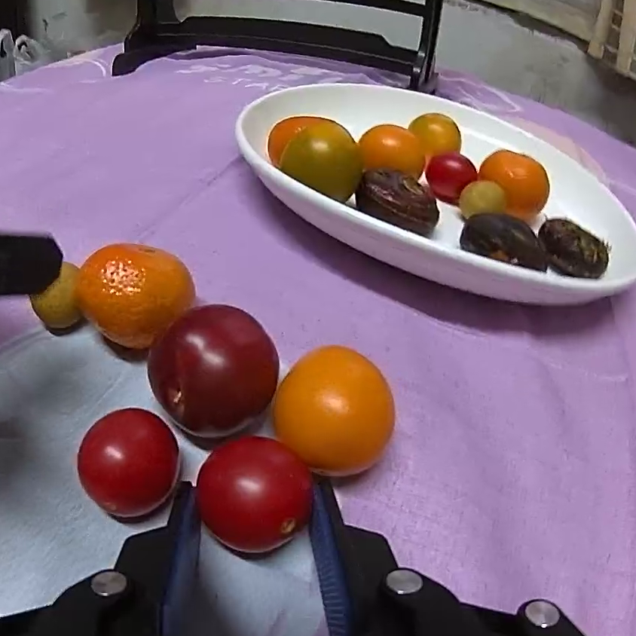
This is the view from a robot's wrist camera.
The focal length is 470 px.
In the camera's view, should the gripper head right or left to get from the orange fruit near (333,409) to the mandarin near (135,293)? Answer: Left.
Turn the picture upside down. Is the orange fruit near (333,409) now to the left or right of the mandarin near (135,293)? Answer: Left.
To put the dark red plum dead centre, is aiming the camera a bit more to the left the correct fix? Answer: Yes.
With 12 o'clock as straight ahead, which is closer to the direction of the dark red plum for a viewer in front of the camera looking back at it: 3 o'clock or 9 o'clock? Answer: 3 o'clock.
